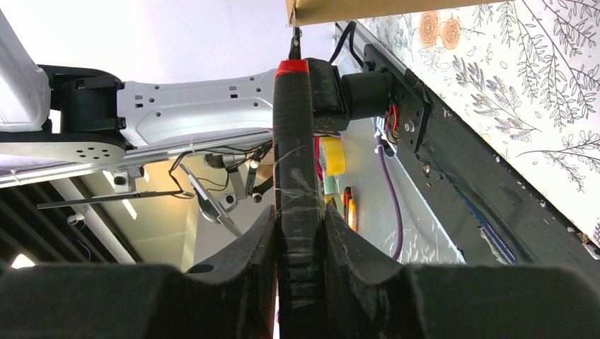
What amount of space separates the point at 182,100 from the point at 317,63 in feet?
0.55

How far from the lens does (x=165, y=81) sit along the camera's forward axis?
0.67m

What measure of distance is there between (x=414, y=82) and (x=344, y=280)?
339mm

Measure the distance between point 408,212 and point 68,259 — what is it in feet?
10.58

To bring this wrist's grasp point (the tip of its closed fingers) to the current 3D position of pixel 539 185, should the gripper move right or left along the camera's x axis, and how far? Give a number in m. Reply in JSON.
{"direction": "right", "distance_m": 0.167}

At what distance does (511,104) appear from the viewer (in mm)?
225

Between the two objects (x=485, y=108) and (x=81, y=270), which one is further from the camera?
(x=485, y=108)

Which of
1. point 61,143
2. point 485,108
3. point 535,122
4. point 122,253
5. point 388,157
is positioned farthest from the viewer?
point 122,253

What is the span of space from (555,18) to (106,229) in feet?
11.60

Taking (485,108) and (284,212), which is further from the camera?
(485,108)

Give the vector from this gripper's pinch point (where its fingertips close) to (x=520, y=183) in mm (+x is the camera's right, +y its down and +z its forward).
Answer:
(165, -10, 80)

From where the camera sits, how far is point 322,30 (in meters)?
0.67

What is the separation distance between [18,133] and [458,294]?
0.39m

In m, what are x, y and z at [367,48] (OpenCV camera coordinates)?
(0.099, -0.192, 0.468)

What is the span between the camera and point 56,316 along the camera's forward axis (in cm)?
3.1

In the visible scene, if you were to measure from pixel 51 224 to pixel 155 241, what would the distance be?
108.8cm

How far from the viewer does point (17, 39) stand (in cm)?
24.6

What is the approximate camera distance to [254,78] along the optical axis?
0.37 metres

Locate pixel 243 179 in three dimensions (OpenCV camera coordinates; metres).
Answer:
(-0.181, 0.018, 0.928)

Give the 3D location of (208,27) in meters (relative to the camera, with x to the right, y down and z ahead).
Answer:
(-0.192, -0.296, 0.616)

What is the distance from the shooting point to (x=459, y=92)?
283 millimetres

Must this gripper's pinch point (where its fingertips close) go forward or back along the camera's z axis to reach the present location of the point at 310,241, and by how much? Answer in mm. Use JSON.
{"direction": "back", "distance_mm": 37}

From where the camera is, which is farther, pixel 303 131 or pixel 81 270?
pixel 303 131

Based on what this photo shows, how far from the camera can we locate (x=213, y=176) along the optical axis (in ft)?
2.96

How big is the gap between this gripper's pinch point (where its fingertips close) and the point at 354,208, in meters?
0.60

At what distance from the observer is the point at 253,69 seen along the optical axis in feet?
2.27

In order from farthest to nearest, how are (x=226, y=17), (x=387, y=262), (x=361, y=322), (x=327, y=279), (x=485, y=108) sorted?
(x=226, y=17)
(x=485, y=108)
(x=327, y=279)
(x=387, y=262)
(x=361, y=322)
